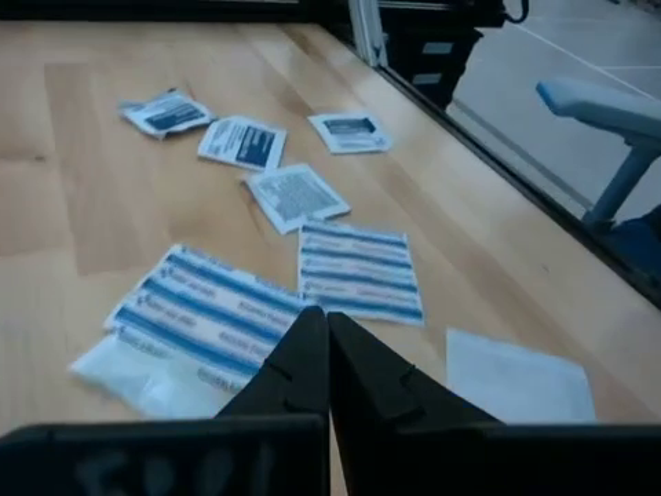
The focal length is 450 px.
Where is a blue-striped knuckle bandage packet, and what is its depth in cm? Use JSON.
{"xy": [358, 280], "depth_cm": 21.7}
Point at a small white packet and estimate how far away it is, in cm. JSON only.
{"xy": [241, 142], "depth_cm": 28.3}
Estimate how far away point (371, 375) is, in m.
0.072
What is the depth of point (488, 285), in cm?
22.9
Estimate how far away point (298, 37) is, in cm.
43.9
